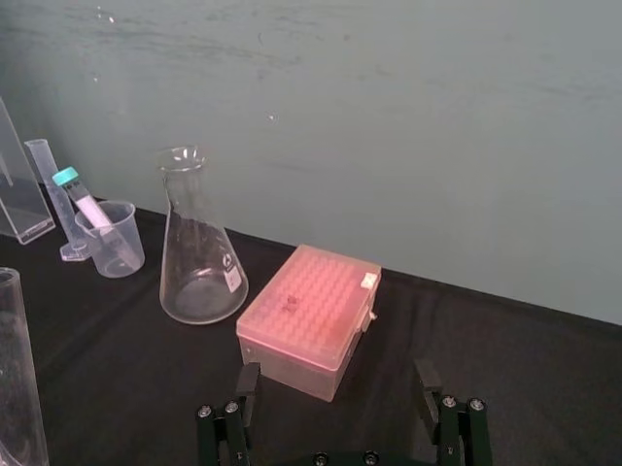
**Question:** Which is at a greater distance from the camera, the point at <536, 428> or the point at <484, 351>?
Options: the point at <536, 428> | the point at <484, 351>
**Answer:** the point at <484, 351>

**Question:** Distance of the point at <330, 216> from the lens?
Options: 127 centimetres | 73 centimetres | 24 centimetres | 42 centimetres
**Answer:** 73 centimetres

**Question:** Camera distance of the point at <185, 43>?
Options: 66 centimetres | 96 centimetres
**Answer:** 66 centimetres

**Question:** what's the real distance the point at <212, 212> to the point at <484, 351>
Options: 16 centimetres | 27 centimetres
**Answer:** 27 centimetres

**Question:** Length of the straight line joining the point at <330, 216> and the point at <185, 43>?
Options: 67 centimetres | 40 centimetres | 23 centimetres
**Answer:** 40 centimetres

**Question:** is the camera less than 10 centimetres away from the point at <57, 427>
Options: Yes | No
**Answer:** No

